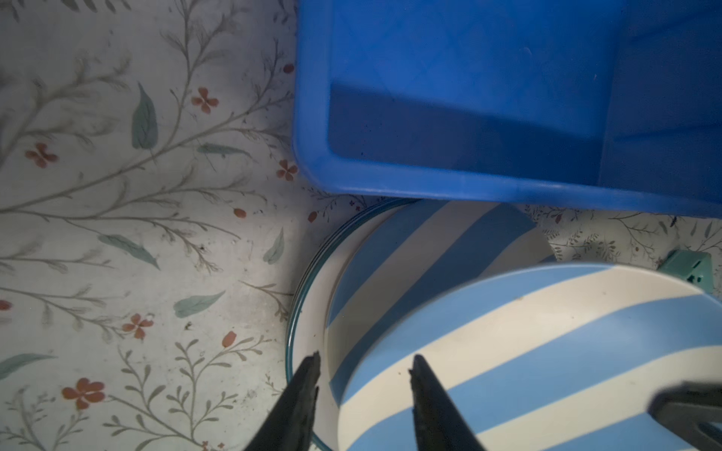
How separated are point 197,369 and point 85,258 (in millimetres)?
94

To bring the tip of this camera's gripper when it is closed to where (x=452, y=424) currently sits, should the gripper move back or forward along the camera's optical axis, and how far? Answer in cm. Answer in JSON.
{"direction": "back", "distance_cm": 3.1}

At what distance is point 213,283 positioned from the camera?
0.173 m

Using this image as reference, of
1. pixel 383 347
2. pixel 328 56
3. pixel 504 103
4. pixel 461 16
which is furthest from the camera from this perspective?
pixel 504 103

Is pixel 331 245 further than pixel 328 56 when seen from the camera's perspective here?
Yes

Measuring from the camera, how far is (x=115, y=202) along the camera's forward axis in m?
0.151

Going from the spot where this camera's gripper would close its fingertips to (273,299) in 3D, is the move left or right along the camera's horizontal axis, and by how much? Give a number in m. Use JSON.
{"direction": "left", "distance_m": 0.064}

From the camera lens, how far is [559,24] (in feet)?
0.801

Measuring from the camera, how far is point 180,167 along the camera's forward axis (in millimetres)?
160

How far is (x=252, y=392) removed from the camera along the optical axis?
19.0cm

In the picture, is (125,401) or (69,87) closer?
(69,87)

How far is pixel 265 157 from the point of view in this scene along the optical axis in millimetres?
176

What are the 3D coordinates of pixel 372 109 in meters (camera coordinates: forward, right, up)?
(0.191, 0.008, 0.082)

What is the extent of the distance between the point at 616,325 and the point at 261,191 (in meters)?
0.201

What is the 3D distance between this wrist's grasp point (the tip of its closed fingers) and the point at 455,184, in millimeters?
83

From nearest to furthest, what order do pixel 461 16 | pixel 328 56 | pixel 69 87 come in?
pixel 328 56 < pixel 69 87 < pixel 461 16

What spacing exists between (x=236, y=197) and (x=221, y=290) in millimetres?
62

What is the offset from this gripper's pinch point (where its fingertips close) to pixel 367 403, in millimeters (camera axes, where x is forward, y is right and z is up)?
(36, 4, -34)

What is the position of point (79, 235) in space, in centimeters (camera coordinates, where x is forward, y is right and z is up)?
(14.7, -16.3, -0.5)

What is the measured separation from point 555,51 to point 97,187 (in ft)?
1.250

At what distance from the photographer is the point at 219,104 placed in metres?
0.163

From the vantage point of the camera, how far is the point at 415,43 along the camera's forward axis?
0.197 meters

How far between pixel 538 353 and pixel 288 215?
0.538ft

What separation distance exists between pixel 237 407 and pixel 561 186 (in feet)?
0.831

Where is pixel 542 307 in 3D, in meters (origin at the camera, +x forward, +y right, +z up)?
(0.108, 0.077, -0.033)

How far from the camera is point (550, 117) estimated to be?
25.3 cm

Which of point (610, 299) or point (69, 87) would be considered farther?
point (69, 87)
